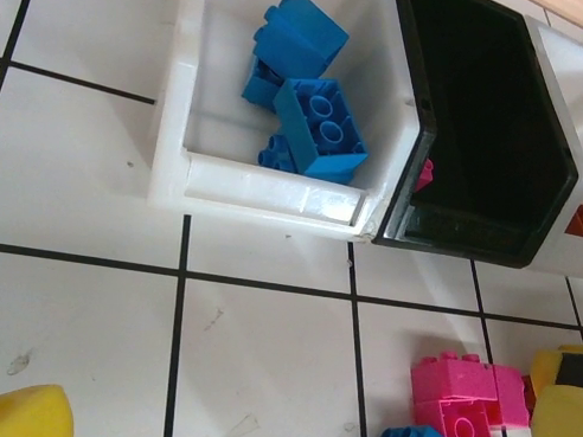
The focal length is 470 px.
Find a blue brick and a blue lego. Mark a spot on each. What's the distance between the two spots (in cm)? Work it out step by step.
Blue brick: at (321, 132), depth ~ 24.2 cm
Blue lego: at (300, 40), depth ~ 25.6 cm
Difference in the image plane ~ 5.4 cm
Depth difference = 25.6 - 24.2 = 1.4 cm
Total distance = sqrt(difference in the image plane**2 + depth difference**2) = sqrt(5.4**2 + 1.4**2) = 5.6 cm
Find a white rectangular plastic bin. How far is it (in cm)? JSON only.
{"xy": [213, 132], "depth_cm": 27.3}
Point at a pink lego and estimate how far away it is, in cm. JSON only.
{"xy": [460, 419], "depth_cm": 24.3}
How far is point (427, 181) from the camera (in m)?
0.31
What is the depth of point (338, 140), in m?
0.24
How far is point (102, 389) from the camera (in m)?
0.20
